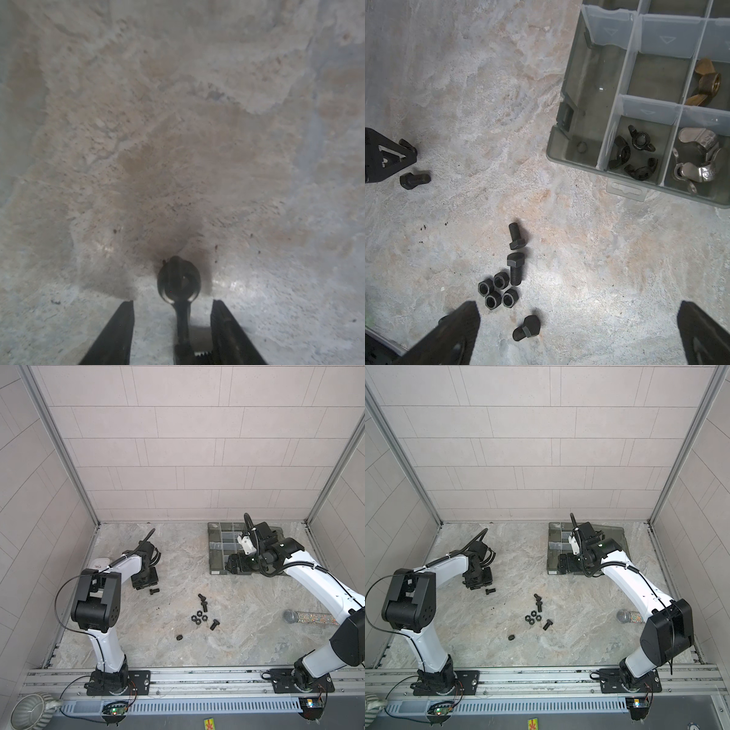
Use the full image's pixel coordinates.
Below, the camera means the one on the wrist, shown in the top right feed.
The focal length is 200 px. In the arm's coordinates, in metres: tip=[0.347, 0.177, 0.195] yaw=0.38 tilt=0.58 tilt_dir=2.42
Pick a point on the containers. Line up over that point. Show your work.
Containers: at (570, 94)
Going straight down, the gripper lands at: (614, 242)
Offset right in the image ≈ -0.049 m
Offset up in the image ≈ 0.175 m
Image right, in the arm's axes = (cos(yaw), sin(yaw)) = (cos(0.38), sin(0.38)) = (0.929, 0.371)
Image up, in the arm's axes = (-sin(yaw), cos(yaw)) = (-0.371, 0.929)
Move = offset right × image right + offset up × image up = -0.049 × (0.929, 0.371) + 0.175 × (-0.371, 0.929) = (-0.110, 0.144) m
New position = tip + move = (0.347, 0.177) + (-0.110, 0.144) = (0.237, 0.321) m
Length of the move = √((-0.110)² + 0.144²) = 0.181 m
Already lined up (within 0.02 m)? 0.181 ≥ 0.02, so no
